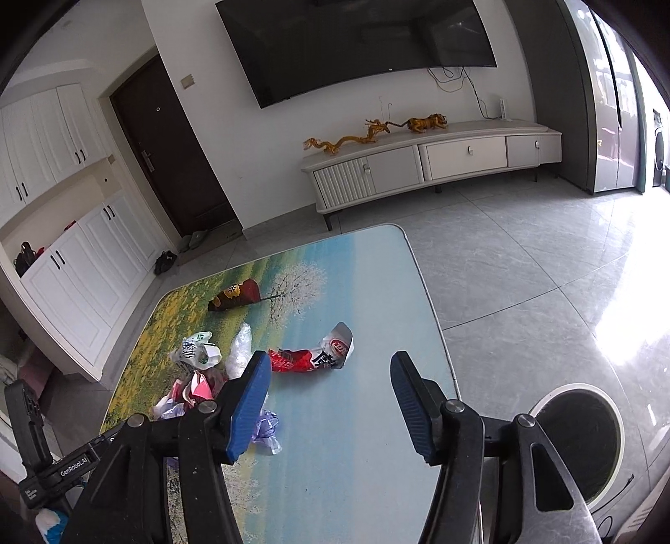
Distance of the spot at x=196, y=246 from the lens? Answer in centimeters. 217.8
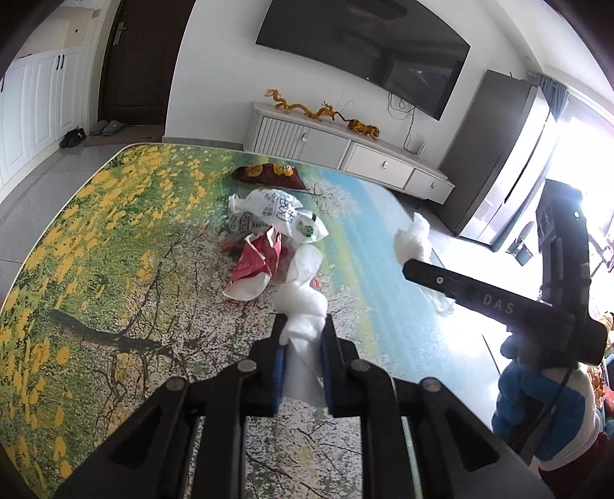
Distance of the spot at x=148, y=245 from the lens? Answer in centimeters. 19.7
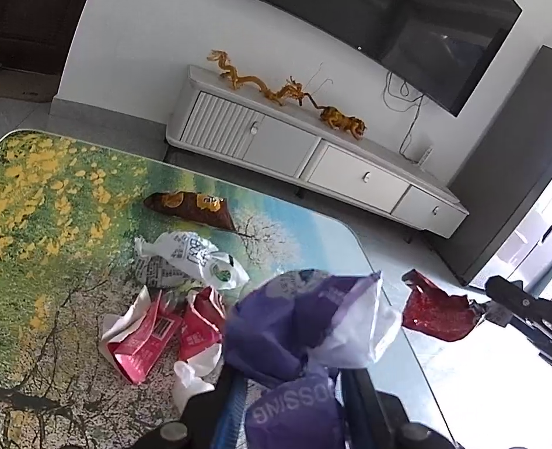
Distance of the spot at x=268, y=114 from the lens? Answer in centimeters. 147.8
